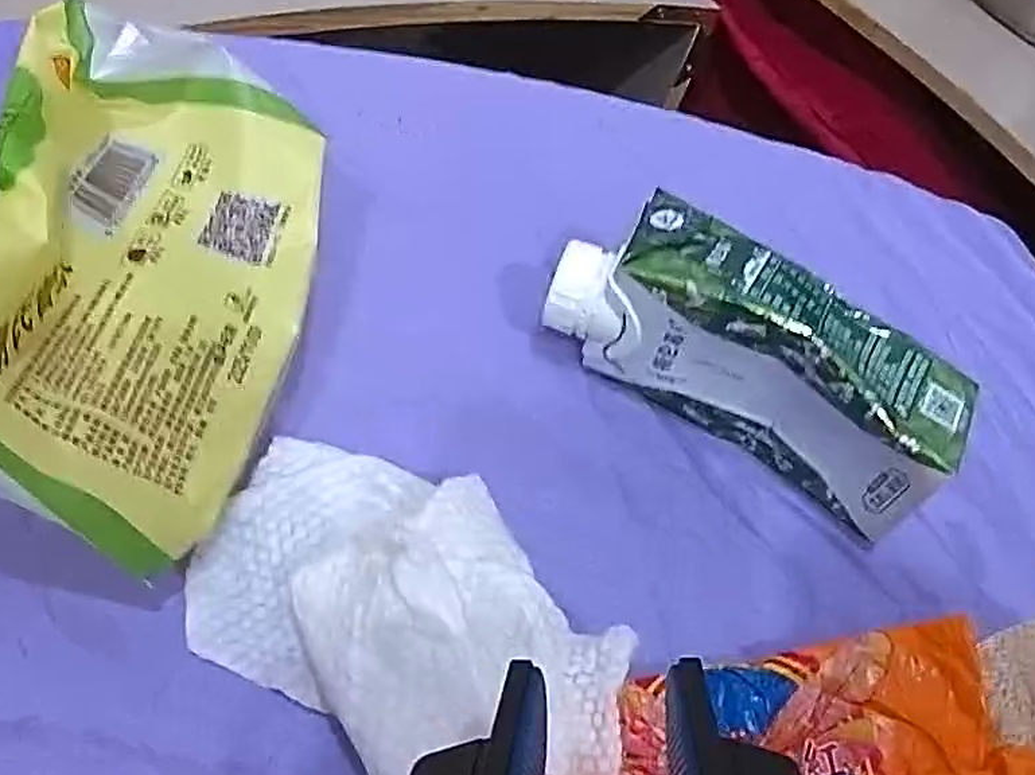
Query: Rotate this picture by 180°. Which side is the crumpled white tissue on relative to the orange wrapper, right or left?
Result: right
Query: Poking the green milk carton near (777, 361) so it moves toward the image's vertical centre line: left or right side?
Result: right
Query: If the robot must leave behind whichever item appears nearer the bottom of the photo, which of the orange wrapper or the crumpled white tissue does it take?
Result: the crumpled white tissue
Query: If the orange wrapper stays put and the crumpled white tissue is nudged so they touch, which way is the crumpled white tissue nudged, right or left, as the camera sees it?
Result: right
